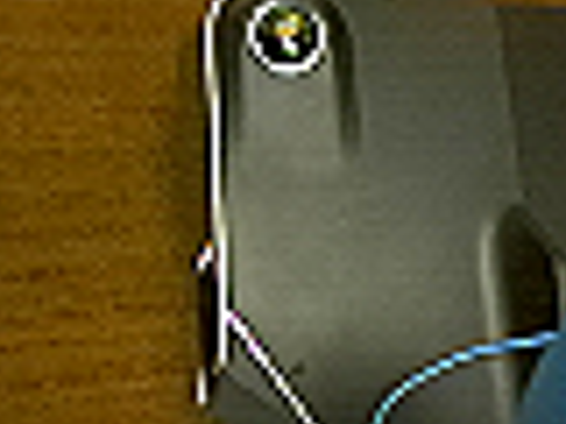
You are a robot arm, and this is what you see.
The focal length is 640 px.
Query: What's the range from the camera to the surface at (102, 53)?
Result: 74.5 cm
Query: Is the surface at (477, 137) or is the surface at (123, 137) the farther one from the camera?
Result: the surface at (123, 137)
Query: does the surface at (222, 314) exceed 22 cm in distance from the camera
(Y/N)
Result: Y
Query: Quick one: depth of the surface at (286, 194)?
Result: 44.5 cm
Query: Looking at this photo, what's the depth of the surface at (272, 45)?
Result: 46.6 cm
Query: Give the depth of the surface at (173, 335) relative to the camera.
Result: 71.9 cm
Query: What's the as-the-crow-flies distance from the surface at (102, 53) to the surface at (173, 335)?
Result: 31.7 cm
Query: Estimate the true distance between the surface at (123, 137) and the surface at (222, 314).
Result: 37.9 cm
